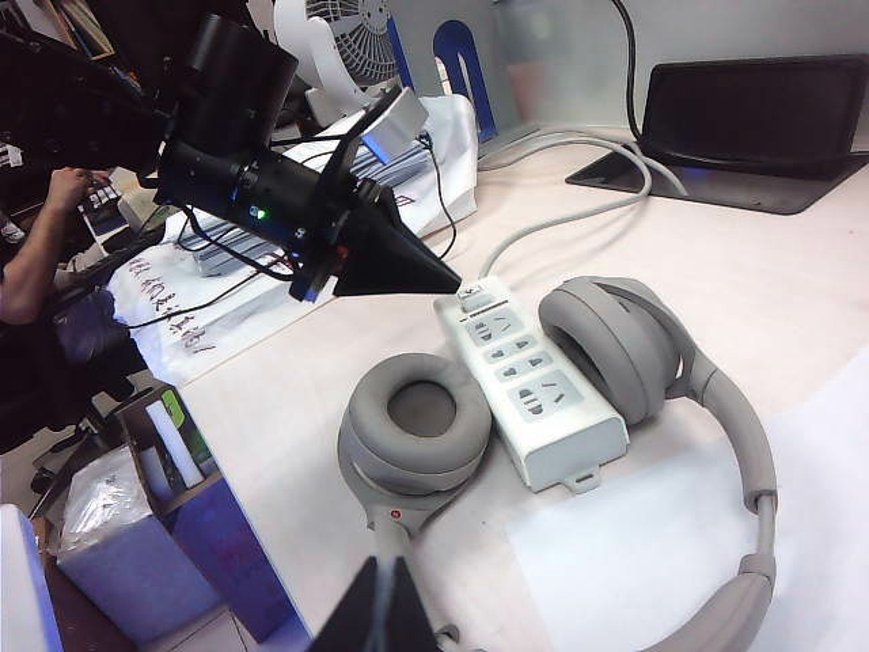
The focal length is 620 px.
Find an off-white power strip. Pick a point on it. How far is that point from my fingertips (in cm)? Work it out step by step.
Where the fingertips would meet: at (384, 564), depth ~ 9.6 cm
Off-white power strip: at (560, 428), depth ~ 31.2 cm
Forward = object depth - fingertip depth = 31.2 - 9.6 = 21.6 cm
Right of the fingertips ~ 6.8 cm
Down from the fingertips ~ 1.6 cm
Distance = sqrt(forward**2 + right**2 + down**2) = sqrt(21.6**2 + 6.8**2 + 1.6**2) = 22.7 cm
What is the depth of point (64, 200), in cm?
134.0
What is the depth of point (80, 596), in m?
1.21
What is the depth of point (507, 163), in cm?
78.9
